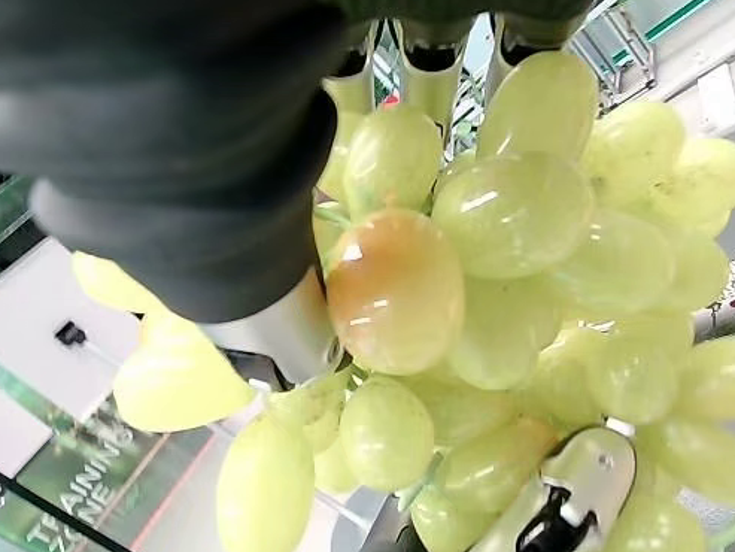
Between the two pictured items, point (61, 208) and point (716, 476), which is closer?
point (61, 208)

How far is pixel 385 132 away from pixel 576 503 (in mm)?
107

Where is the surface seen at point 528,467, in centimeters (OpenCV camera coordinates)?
(4.5, 5.4, 13.0)

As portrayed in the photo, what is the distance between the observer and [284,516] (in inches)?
4.31

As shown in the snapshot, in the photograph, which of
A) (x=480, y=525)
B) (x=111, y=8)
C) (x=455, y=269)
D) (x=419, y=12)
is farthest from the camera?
(x=480, y=525)

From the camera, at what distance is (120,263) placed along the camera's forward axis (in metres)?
0.06

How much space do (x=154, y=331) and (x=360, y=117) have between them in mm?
77

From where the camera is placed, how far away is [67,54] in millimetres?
43

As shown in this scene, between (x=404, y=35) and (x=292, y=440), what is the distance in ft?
0.36

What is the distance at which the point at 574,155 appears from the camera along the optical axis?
107 millimetres

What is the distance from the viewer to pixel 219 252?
0.06 m

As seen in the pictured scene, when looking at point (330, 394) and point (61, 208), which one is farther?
point (330, 394)

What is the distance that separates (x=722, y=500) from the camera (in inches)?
5.02

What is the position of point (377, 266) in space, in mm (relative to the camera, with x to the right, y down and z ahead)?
(2, -2, 90)

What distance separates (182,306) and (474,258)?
60 mm

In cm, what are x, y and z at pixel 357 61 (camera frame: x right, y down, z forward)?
(-0.3, -5.8, 12.9)

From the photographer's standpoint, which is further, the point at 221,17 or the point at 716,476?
the point at 716,476

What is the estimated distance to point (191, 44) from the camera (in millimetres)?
45

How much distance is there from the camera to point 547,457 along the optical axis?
0.431 ft

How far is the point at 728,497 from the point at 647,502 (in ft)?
0.07

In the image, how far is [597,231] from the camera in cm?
10.7

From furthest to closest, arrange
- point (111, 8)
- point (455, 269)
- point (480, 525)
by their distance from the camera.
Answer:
point (480, 525) > point (455, 269) > point (111, 8)
